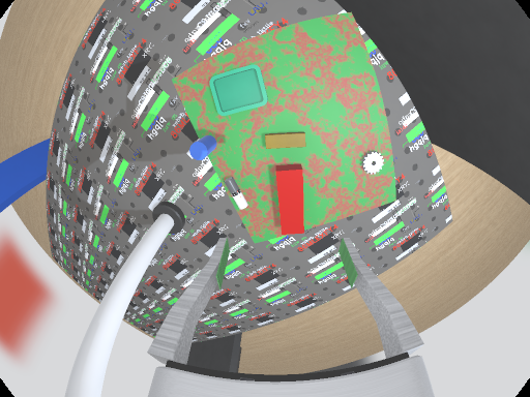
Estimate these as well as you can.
(1) Aligning with the cylinder. Lateral correction? Vertical correction, in inches? No need to be exact. Positive means left and up.
Solution: +5, +1
(2) For pointing straight at the block at (285, 140), is the needed shift up or down in the camera frame?
Solution: up
(3) The gear — how far ahead of the fingertips along the approach axis, in inches? No need to be exact.
Solution: 10
(4) What's the forward offset of the block at (285, 140) from the fingertips along the tool axis, in inches? No need to be exact.
Solution: 10
(5) Tell me the horizontal and vertical moves to align the end effector with the tray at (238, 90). Report lengths in inches. No need to be exact. Positive means left and up.
Solution: +3, +4
(6) How far do the arm's fingertips sit from the block at (291, 197), in inches? No need to be exact.
Solution: 10
(7) Tell me how far into the scene the cylinder sits, measured from the camera. Report lengths in inches. No need to be exact.
Solution: 13
